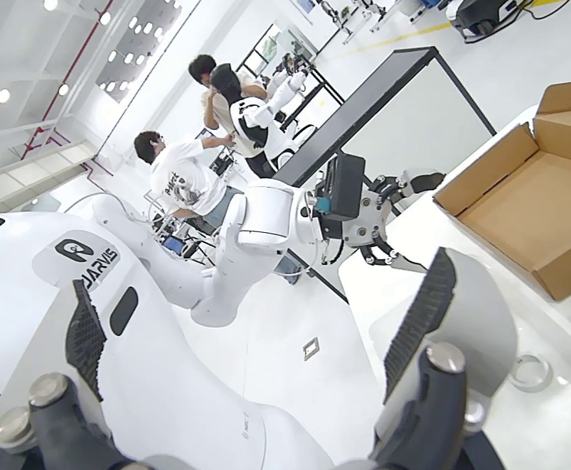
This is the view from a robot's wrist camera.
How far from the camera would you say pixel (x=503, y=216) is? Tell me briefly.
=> Around 64 centimeters.
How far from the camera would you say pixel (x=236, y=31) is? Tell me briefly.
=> Around 517 centimeters.
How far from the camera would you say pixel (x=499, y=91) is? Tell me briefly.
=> Around 240 centimeters.
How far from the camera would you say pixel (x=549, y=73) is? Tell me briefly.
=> Around 211 centimeters.
